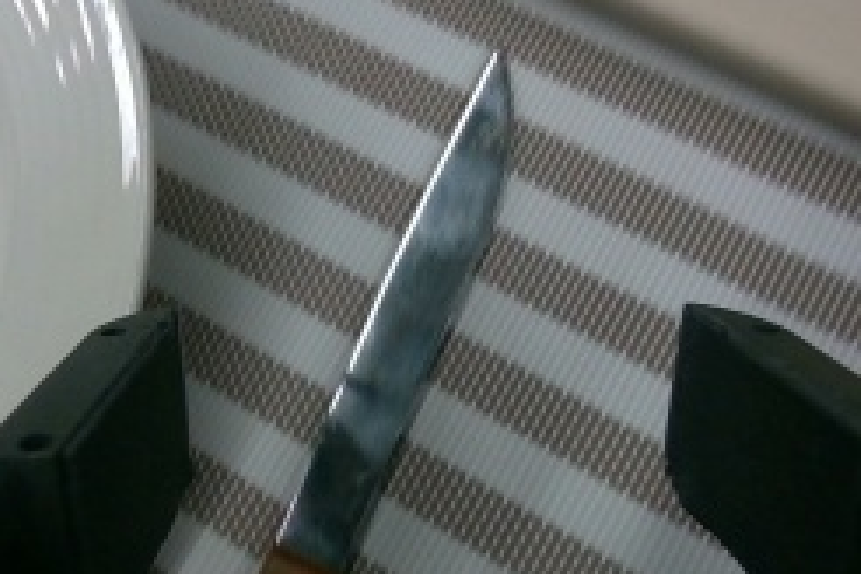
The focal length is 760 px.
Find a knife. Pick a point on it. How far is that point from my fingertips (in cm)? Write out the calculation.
Where the fingertips would meet: pixel (436, 352), depth ≈ 11.4 cm
Knife: pixel (425, 285), depth ≈ 15.0 cm
Forward = object depth - fingertip depth = 15.0 - 11.4 = 3.6 cm
Right of the fingertips ≈ 0.1 cm
Down from the fingertips ≈ -1.1 cm
Straight-line distance = sqrt(forward^2 + right^2 + down^2) = sqrt(3.6^2 + 0.1^2 + (-1.1)^2) = 3.8 cm
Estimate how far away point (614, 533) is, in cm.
13.8
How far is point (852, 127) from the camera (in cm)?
15.0
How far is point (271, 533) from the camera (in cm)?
14.5
